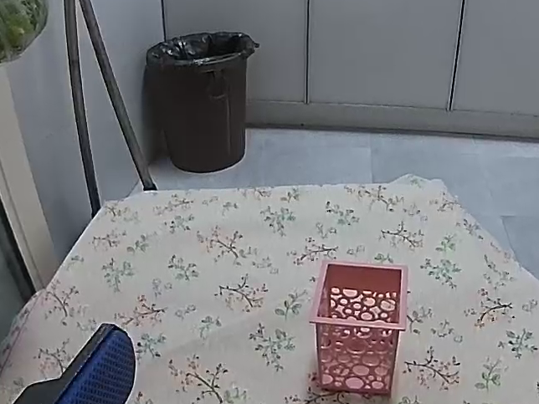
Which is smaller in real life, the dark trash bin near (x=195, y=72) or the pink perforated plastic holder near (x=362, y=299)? the pink perforated plastic holder
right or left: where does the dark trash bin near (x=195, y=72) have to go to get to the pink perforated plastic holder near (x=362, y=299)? right
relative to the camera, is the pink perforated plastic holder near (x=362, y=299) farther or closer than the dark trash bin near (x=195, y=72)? closer
